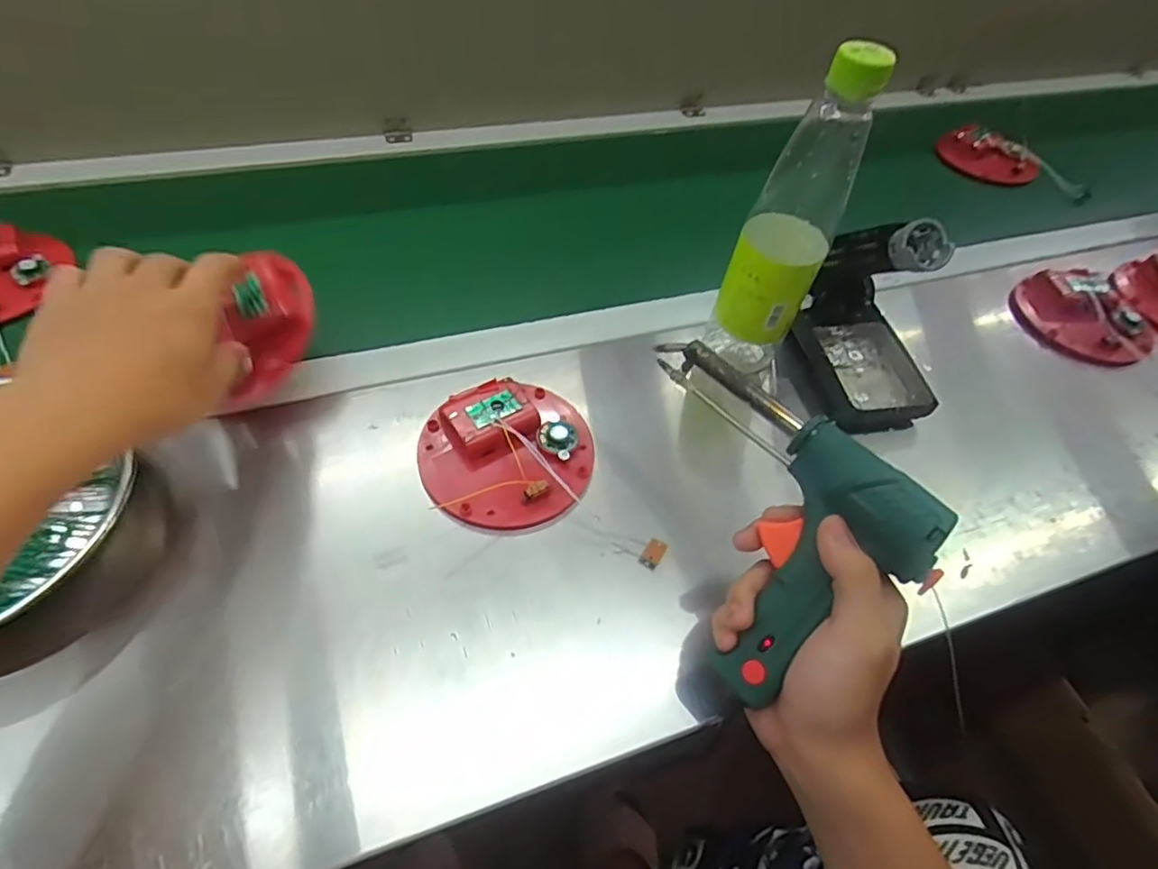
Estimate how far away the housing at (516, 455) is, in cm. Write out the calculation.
Endpoints: (417, 455), (595, 455)
Real size ~ 12.4 cm
Size in pixels = 595 - 417 = 178 px
Focal length ~ 600 px
Distance from the camera = focal length * real size / size in pixels = 600 * 12.4 / 178 = 41.8 cm
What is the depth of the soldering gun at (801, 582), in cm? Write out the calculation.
Endpoints: (746, 376), (748, 708)
Real size ~ 18.4 cm
Size in pixels = sqrt((748 - 746)**2 + (708 - 376)**2) = 332 px
Distance from the camera = focal length * real size / size in pixels = 600 * 18.4 / 332 = 33.3 cm
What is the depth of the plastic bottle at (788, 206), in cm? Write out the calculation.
Endpoints: (884, 44), (725, 359)
Real size ~ 24.7 cm
Size in pixels = sqrt((884 - 725)**2 + (359 - 44)**2) = 353 px
Distance from the camera = focal length * real size / size in pixels = 600 * 24.7 / 353 = 42.0 cm
